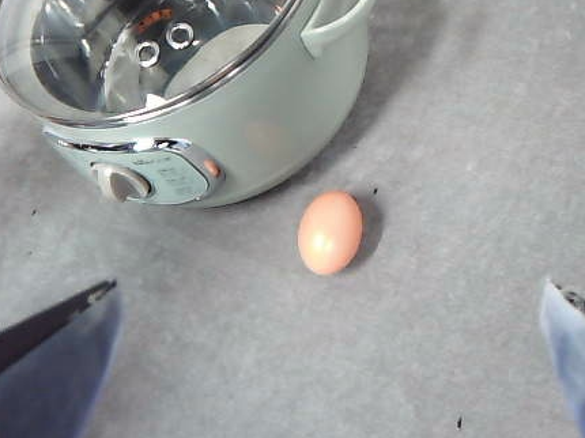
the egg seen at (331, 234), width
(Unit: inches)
2 inches
